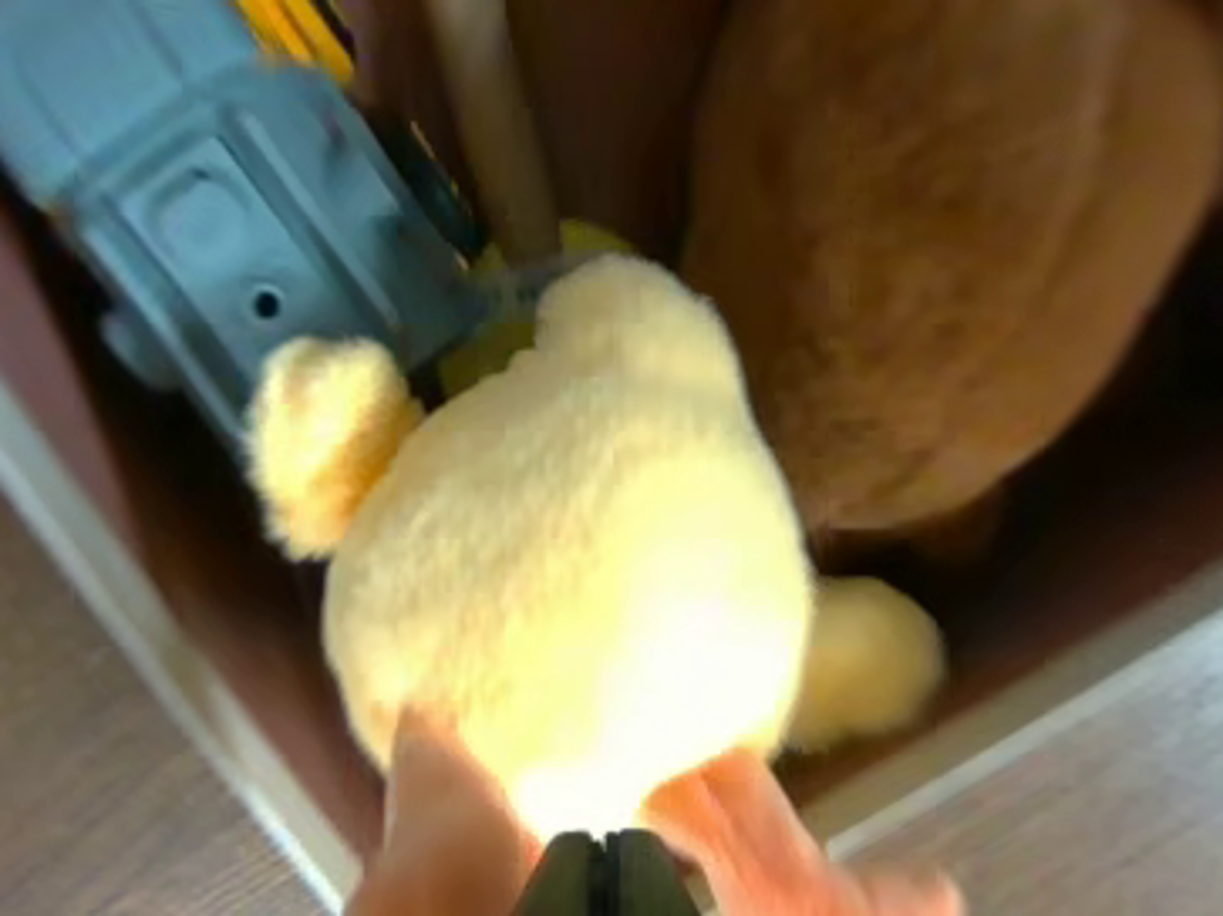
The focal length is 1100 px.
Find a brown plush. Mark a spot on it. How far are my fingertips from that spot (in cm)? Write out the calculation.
Where the fingertips would meet: at (606, 888), depth ≈ 9.5 cm
Brown plush: at (961, 122), depth ≈ 15.2 cm
Ahead = object depth - fingertip depth = 15.2 - 9.5 = 5.7 cm
Right of the fingertips ≈ 4.9 cm
Down from the fingertips ≈ -8.6 cm
Straight-line distance = sqrt(ahead^2 + right^2 + down^2) = sqrt(5.7^2 + 4.9^2 + (-8.6)^2) = 11.4 cm
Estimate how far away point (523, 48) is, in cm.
22.1
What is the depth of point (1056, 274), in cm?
15.1
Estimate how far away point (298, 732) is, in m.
0.174
